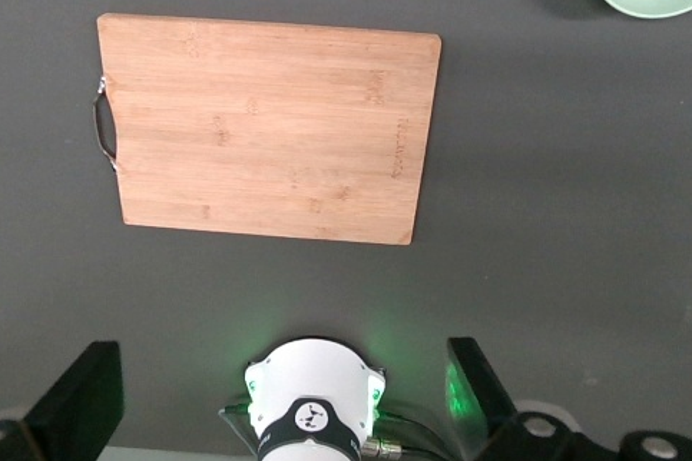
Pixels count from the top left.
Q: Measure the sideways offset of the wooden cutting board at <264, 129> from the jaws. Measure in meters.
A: Maybe 0.049 m left.
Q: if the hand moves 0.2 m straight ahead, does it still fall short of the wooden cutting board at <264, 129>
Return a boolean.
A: true
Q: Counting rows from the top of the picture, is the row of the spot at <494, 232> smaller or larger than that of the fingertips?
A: The row number is smaller for the spot at <494, 232>.
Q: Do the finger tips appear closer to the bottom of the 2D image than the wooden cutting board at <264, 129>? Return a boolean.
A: True.
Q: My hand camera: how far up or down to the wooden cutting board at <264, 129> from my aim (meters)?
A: 0.063 m up.
